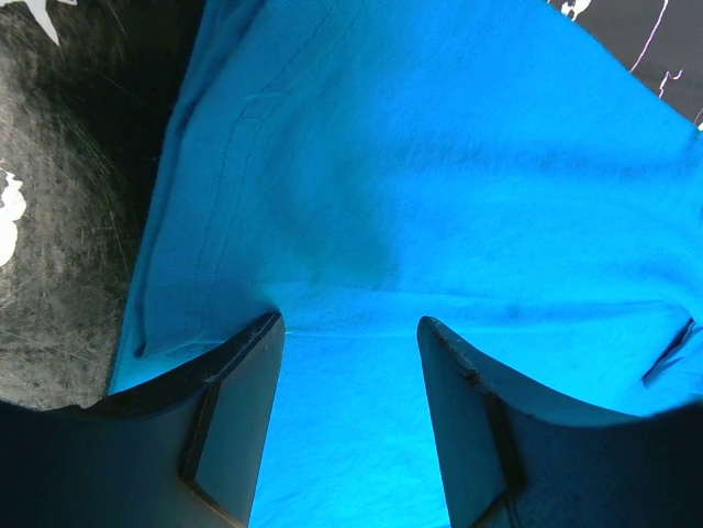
Query: Is the blue cloth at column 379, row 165 within 0.8in of the gripper's line of approach?
Result: no
Query: distance from camera to the blue cloth (inches)?
Result: 5.3in
